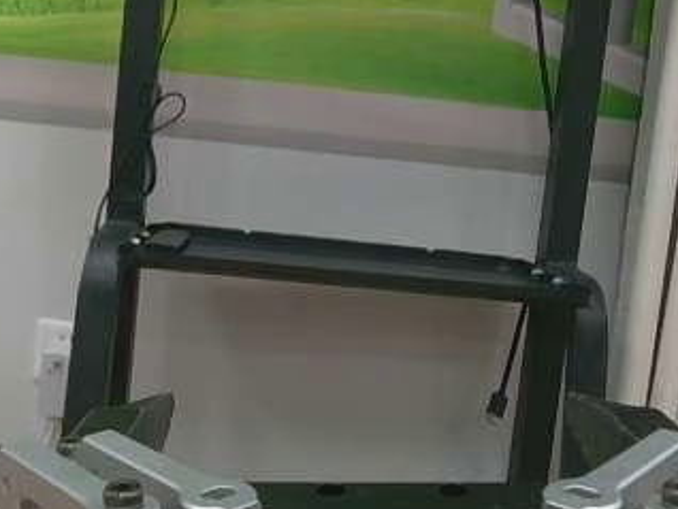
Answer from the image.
Could you work out the distance between the surface at column 423, row 329 and the surface at column 350, row 467? Roughly is fine. Tell me briefly.
Answer:
Around 218 mm.
For this image, determine the depth of the surface at column 250, row 182. Roughly is fine. Tell me briefly.
Answer:
Looks like 1096 mm.
Q: distance between the surface at column 214, row 67 and the surface at column 190, row 88? Roughly is fine. Answer in a sentence.
Answer:
That's roughly 41 mm.
What's the distance from my viewpoint to the surface at column 391, row 375? Roughly is fine. Tell me briefly.
Answer:
Close to 1140 mm.
Range to the surface at column 214, row 67? Roughly is fine. Tell me briefly.
Answer:
Approximately 1070 mm.
Tell me the distance from the viewpoint to the surface at column 474, row 160. Roughly is fine. Tell me briefly.
Answer:
Depth: 1102 mm.
Camera-to-surface at column 423, row 329 range? Roughly is fine. Answer in a sentence.
Answer:
I'd estimate 1132 mm.
Tell me the distance from the viewpoint to the surface at column 350, row 467. Roughly is fine. Answer in a sentence.
Answer:
It's roughly 1160 mm from the lens.
